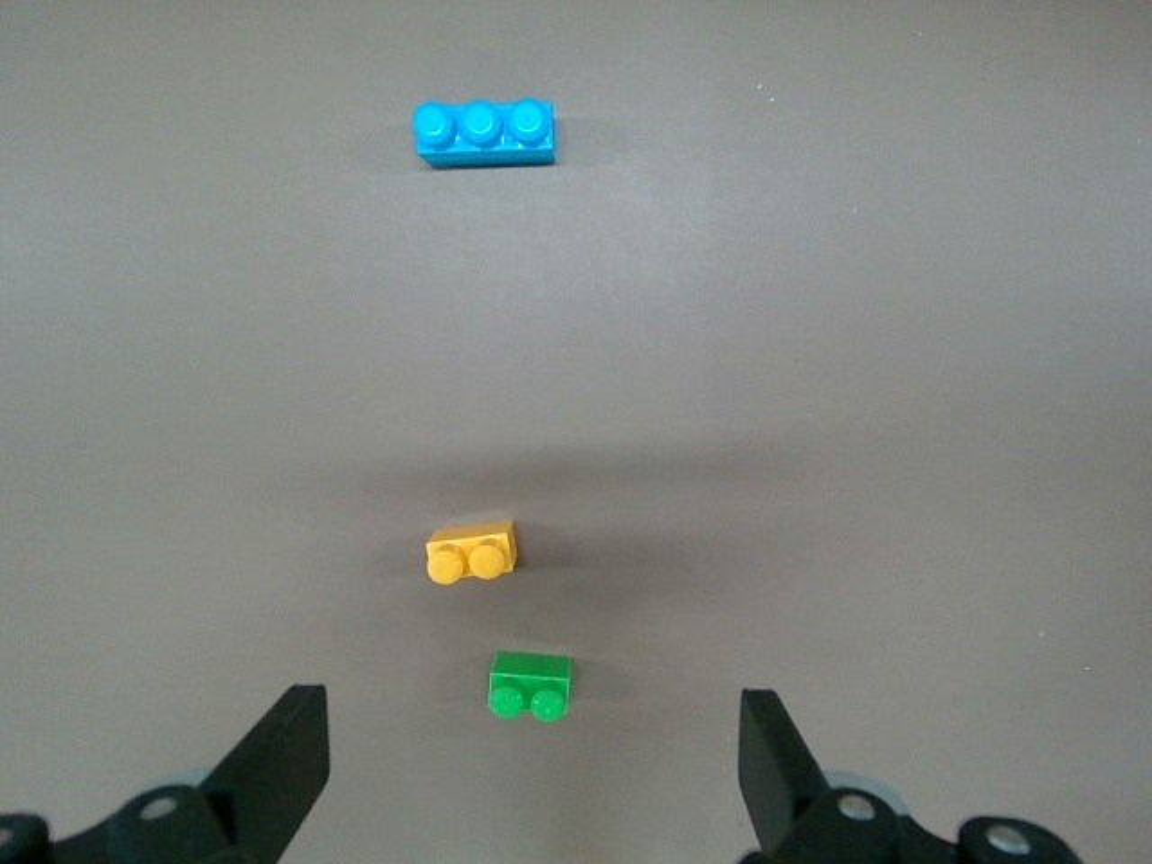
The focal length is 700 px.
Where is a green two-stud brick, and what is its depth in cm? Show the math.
Position in the image: (526, 683)
Opposite edges: (491, 683), (570, 690)
Size in the image = sqrt((570 - 491)^2 + (690 - 683)^2) = 79 px
Real size: about 6.1 cm
Distance from the camera = focal length * real size / size in the image = 700 * 6.1 / 79 = 54.1 cm
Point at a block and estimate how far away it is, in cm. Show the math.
Position in the image: (481, 134)
Opposite edges: (415, 135), (553, 130)
Size in the image = sqrt((553 - 415)^2 + (135 - 130)^2) = 138 px
Real size: about 9.2 cm
Distance from the camera = focal length * real size / size in the image = 700 * 9.2 / 138 = 46.7 cm
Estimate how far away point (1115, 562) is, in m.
0.566
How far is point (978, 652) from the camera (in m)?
0.581
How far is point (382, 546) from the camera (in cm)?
56.3
